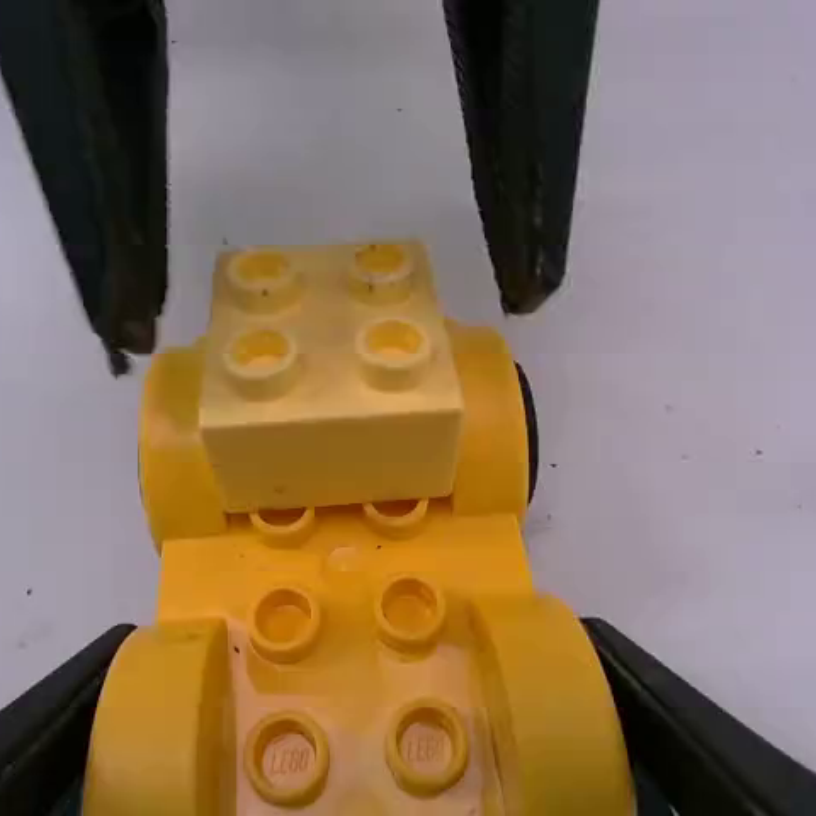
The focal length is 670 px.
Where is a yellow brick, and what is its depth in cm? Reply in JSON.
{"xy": [330, 391], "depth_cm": 8.1}
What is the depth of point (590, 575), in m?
0.11
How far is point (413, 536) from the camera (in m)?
0.09
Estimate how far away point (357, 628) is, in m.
0.09
